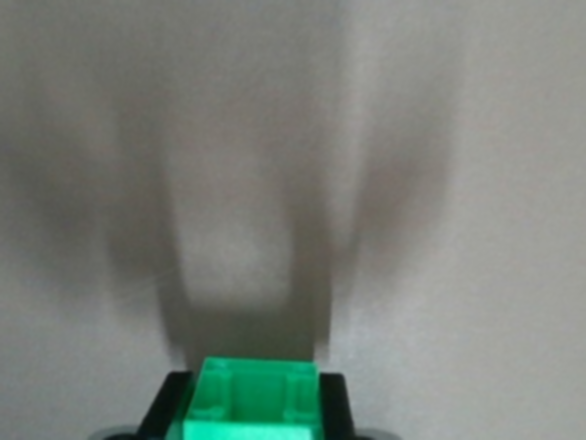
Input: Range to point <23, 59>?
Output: 14.5 cm from the camera.
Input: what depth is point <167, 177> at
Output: It's about 15.8 cm away.
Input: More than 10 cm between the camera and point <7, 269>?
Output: yes
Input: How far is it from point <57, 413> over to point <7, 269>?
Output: That's roughly 5.0 cm.
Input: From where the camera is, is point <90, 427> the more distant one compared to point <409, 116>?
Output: yes
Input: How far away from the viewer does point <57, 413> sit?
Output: It's about 17.6 cm away.
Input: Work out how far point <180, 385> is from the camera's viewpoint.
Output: The depth is 15.0 cm.
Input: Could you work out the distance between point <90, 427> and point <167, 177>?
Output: They're about 8.8 cm apart.
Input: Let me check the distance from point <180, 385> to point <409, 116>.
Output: Just about 9.7 cm.
